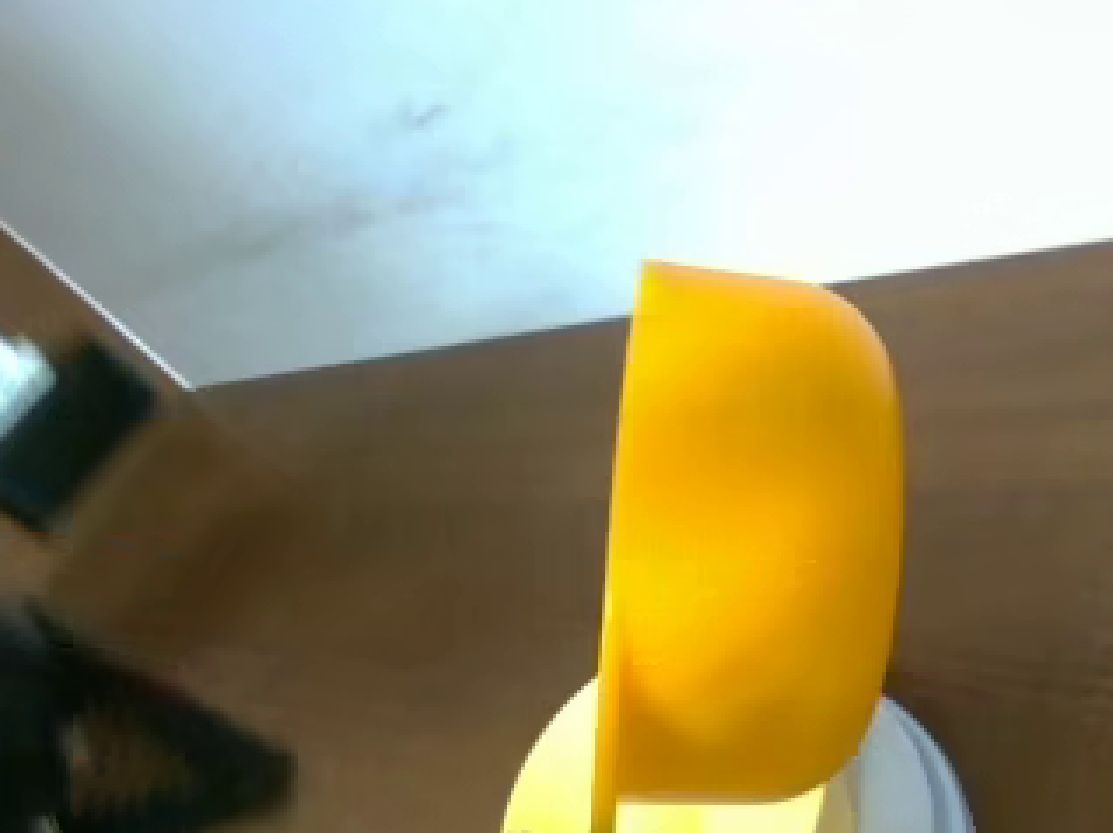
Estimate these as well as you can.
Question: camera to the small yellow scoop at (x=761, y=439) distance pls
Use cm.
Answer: 10.3 cm.

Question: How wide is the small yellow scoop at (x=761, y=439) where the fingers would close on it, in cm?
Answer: 2.7 cm.

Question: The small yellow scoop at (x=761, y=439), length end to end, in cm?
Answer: 5.0 cm.

